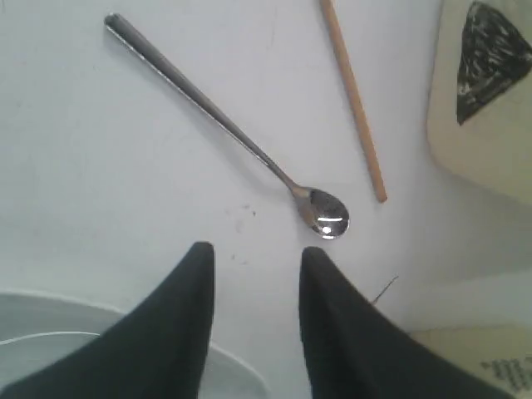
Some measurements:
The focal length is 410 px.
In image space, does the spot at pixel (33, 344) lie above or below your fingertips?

The spot at pixel (33, 344) appears below the fingertips in the shot.

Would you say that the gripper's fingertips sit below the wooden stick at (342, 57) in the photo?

Yes.

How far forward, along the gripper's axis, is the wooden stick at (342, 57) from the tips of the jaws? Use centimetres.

18.0 centimetres ahead.

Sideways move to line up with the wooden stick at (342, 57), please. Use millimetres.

Roughly 54 millimetres to the right for the wooden stick at (342, 57).

